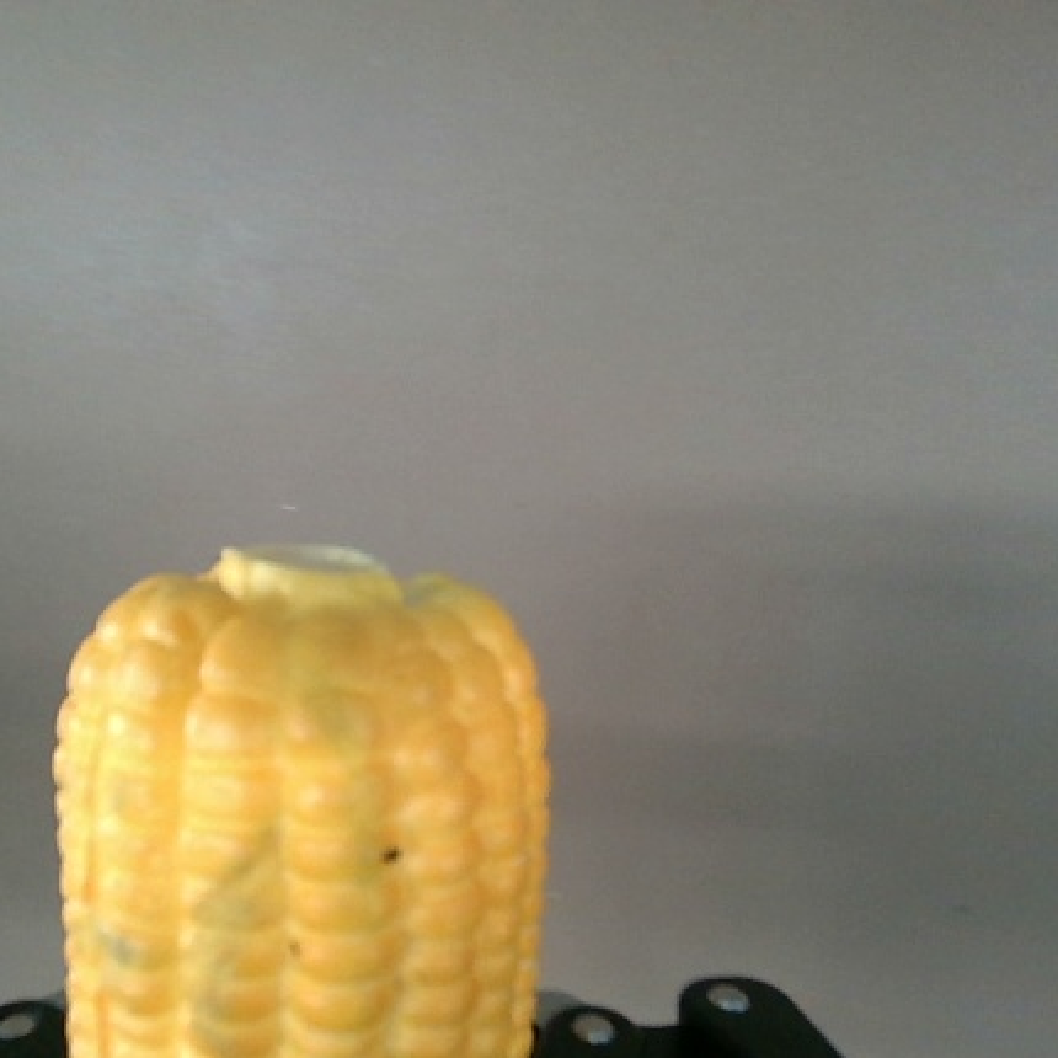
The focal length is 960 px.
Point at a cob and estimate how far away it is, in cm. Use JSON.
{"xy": [303, 749], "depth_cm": 8.1}
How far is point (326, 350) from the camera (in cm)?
32.6
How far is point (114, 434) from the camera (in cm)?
34.7
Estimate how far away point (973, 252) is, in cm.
28.4
